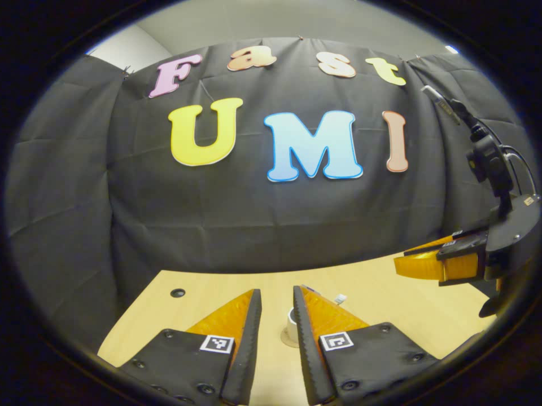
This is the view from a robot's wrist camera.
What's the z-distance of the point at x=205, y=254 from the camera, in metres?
0.701
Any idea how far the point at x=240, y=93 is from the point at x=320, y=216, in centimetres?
64.2
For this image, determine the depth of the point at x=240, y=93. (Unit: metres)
0.586
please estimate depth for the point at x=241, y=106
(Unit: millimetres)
597
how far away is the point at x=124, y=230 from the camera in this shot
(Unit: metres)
0.679
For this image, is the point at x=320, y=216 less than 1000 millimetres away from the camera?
Yes
